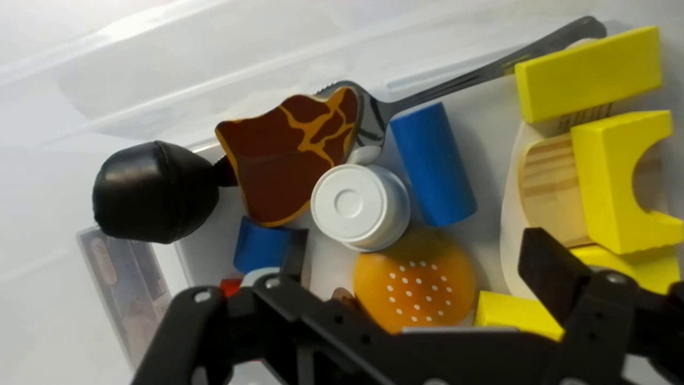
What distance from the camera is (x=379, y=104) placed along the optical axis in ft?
0.70

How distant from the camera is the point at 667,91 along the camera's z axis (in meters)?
0.20

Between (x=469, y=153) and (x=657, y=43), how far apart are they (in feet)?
0.32

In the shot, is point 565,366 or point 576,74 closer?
point 565,366

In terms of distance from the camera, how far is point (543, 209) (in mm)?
207

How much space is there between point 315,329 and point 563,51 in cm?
17.9

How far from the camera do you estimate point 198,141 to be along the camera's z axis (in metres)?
0.24

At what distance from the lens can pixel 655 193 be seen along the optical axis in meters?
0.20

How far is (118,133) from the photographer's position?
0.25 m

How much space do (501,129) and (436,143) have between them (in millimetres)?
43

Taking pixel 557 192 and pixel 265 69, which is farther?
pixel 265 69

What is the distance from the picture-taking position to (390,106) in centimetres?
21.6

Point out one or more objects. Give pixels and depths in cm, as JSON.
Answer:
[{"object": "toy bun", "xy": [411, 294], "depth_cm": 21.7}, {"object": "grey utensil", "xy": [481, 75], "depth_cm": 21.1}, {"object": "white cap", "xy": [348, 203], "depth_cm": 18.6}, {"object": "blue cylinder", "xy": [434, 162], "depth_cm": 19.9}]

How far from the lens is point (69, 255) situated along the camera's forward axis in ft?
0.88

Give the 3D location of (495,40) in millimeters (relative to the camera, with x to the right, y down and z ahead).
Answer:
(80, -82, 209)

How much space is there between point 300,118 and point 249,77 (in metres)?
0.05

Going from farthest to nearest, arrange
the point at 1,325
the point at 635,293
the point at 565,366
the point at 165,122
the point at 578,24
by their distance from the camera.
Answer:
the point at 1,325, the point at 165,122, the point at 578,24, the point at 635,293, the point at 565,366

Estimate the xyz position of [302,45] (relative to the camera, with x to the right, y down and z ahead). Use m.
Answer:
(-0.024, -0.085, 0.223)
